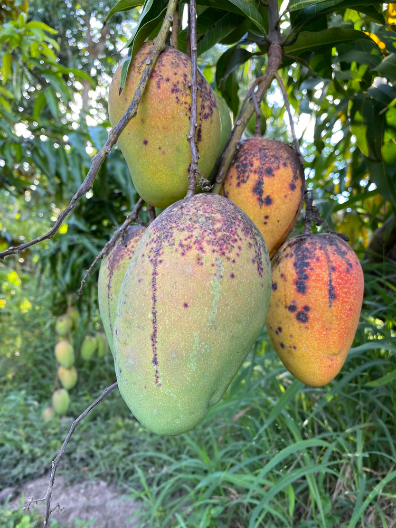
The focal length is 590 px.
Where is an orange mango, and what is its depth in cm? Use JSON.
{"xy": [314, 305], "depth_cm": 37.5}
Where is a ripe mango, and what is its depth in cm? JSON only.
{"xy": [190, 311], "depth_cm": 30.5}
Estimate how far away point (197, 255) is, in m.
0.312
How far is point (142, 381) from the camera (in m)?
0.313
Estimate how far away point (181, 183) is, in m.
0.368
